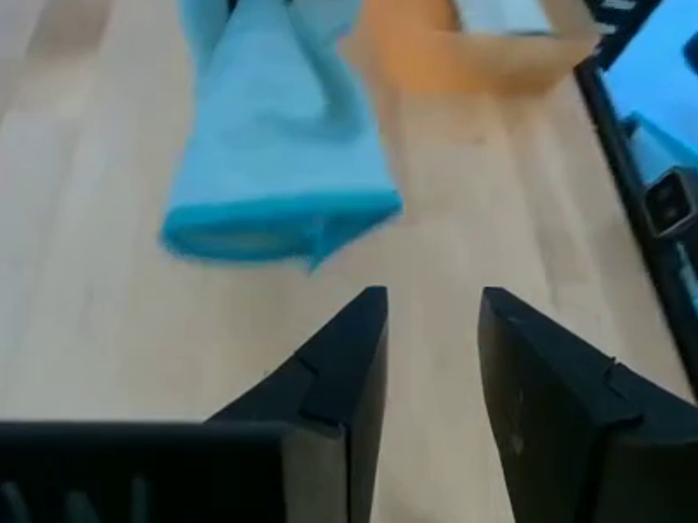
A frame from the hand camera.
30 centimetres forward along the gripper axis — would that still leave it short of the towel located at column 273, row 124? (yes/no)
no
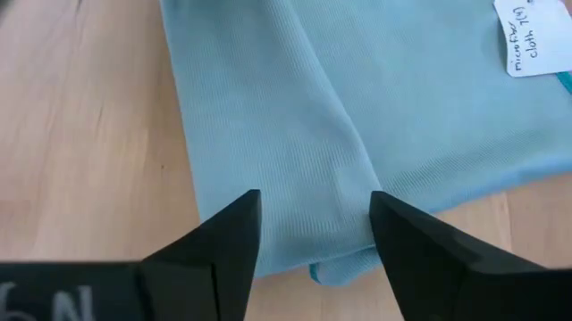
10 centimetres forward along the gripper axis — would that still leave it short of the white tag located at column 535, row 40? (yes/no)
no
